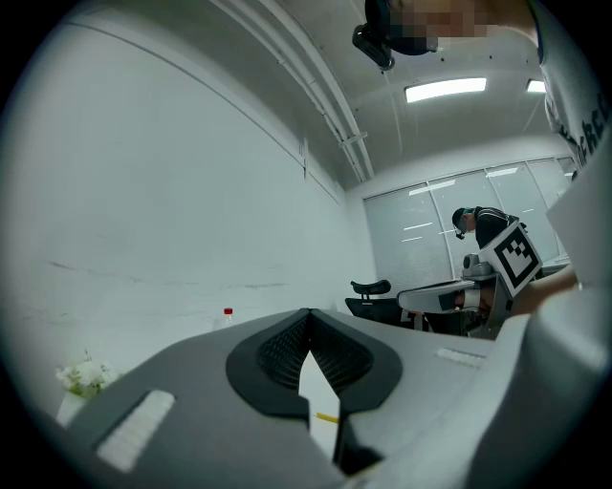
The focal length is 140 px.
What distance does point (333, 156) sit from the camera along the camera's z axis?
7.765 feet

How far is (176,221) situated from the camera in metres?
0.411

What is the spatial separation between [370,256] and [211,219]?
79.18 inches

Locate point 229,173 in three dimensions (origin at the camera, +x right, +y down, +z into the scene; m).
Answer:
(-0.381, -0.345, 0.622)

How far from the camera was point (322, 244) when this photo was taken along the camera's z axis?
1306 millimetres

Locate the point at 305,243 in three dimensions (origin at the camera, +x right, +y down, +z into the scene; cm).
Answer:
(-0.6, 0.0, 108.1)

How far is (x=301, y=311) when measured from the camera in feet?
0.349

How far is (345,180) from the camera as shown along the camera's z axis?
248.2 centimetres

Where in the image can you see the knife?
(327, 417)

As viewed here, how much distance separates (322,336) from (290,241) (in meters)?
0.862

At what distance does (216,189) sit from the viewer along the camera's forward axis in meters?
0.560

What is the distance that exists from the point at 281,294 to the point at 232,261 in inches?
13.54

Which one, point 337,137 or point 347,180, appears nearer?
point 337,137

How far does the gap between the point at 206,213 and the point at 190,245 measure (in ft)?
0.485

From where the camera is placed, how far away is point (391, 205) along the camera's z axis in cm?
200.0

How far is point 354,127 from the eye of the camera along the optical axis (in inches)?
52.64

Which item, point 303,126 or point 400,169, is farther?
point 400,169

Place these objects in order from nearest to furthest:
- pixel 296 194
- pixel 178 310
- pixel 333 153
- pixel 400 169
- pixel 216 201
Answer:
1. pixel 178 310
2. pixel 216 201
3. pixel 296 194
4. pixel 400 169
5. pixel 333 153
